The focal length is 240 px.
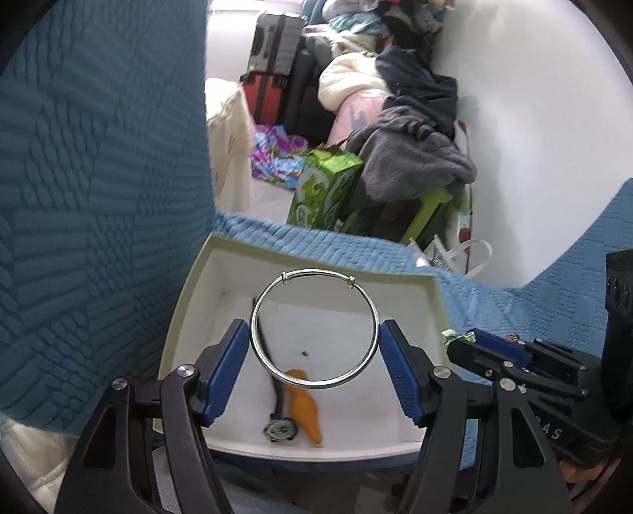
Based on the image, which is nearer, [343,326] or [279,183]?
[343,326]

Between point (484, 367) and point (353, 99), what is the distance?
101.8cm

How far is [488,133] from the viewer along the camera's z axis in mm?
652

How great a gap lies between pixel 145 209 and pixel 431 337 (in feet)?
0.982

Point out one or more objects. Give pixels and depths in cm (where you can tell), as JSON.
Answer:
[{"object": "dark-strapped watch", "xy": [277, 423], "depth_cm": 20.1}, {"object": "white box", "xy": [396, 281], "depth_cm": 24.2}, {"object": "silver bangle", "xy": [315, 330]}]

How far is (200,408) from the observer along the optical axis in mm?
61

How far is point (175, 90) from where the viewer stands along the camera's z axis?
6.11 inches

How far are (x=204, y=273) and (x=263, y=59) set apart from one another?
1.336 metres

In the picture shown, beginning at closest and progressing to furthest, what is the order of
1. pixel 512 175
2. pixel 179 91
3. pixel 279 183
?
pixel 179 91, pixel 512 175, pixel 279 183

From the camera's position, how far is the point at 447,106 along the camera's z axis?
644 millimetres

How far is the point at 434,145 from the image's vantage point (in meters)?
0.561

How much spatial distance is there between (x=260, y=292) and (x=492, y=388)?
25.4 centimetres

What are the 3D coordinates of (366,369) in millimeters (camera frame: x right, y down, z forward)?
(64, 130, 270)

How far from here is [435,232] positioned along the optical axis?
825 mm

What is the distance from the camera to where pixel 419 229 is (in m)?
0.709

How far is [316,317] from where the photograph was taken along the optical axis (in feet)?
0.981

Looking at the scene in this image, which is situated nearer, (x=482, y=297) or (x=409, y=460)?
(x=409, y=460)

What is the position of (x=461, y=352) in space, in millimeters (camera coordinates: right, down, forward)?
(99, 61, 133)
